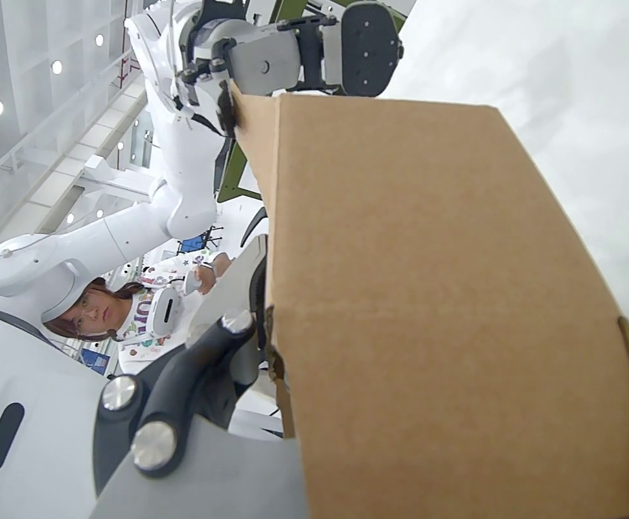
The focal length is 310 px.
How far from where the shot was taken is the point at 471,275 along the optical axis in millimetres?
70

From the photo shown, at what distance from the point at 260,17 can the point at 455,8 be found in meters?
1.31

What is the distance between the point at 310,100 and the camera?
0.10 meters

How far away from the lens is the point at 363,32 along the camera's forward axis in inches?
7.31

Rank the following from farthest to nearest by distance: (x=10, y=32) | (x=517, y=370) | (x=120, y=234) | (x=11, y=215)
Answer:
(x=11, y=215) > (x=10, y=32) > (x=120, y=234) > (x=517, y=370)

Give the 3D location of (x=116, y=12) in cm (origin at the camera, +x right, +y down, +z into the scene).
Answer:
(-391.7, -488.5, 508.2)

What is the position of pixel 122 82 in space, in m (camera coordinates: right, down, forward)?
(-4.143, -3.813, 5.822)

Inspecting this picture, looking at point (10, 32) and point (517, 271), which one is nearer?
point (517, 271)

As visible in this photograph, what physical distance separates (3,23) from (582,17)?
6.02m

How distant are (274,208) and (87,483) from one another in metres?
0.47

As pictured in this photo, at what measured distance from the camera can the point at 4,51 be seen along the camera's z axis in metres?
3.32

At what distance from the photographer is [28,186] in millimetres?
4452

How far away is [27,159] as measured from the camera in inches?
169.58

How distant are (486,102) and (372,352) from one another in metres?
0.34

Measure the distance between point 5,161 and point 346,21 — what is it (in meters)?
6.24

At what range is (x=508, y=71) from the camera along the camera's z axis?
28.0cm

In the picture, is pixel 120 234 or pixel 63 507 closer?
pixel 63 507

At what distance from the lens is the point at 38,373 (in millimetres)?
342

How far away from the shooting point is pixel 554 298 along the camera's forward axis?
0.225 ft

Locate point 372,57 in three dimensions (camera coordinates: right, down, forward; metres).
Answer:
(0.039, -0.135, 0.194)

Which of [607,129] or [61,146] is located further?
[61,146]

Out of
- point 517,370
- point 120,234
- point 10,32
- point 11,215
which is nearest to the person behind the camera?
point 517,370

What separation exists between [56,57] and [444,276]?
6824 millimetres
